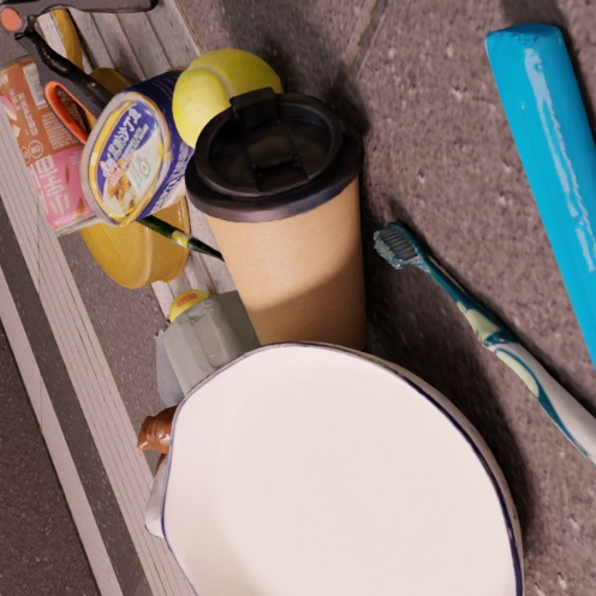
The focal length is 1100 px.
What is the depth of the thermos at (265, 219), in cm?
58.6
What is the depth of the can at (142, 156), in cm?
80.0
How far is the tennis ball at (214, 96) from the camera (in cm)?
63.5
